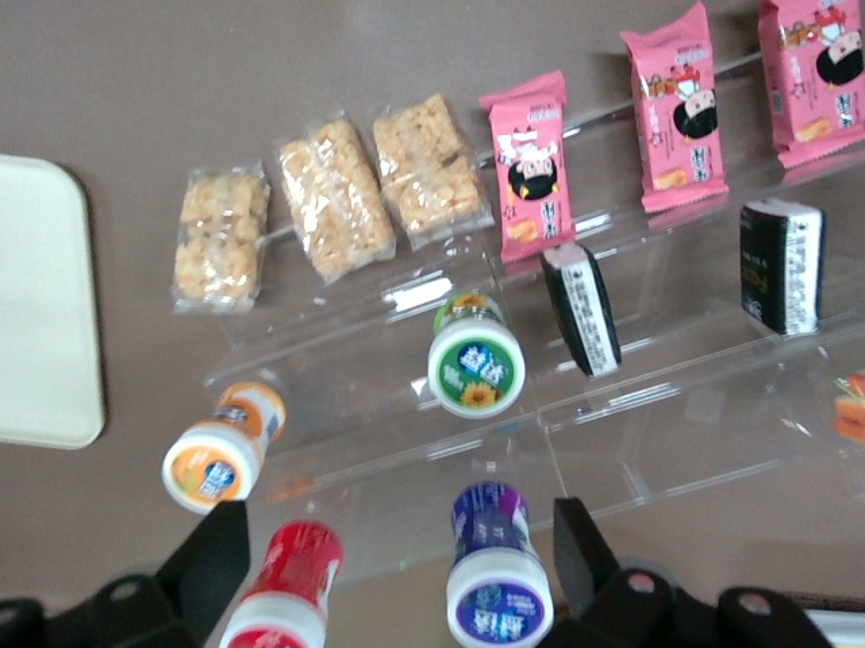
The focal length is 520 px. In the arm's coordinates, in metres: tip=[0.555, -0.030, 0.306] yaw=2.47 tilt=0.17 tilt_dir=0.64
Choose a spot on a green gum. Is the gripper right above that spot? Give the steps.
Green gum: at (476, 362)
Spot straight below the gripper: (434, 340)
Offset right in the picture ≈ 0.024 m
Offset up in the picture ≈ -0.009 m
Picture right, in the arm's axes = (cos(yaw), sin(yaw)) = (cos(2.47), sin(2.47)) = (-0.783, 0.622)
Picture up, in the arm's axes = (-sin(yaw), cos(yaw)) = (-0.622, -0.783)
Move = offset right × picture right + offset up × picture up = 0.024 × (-0.783, 0.622) + (-0.009) × (-0.622, -0.783) = (-0.013, 0.022) m
Target = tip + move = (0.555, -0.030) + (-0.013, 0.022) = (0.542, -0.008) m
Distance to move = √((-0.013)² + 0.022²) = 0.026 m
Lined up (within 0.02 m)? 0.026 ≥ 0.02, so no
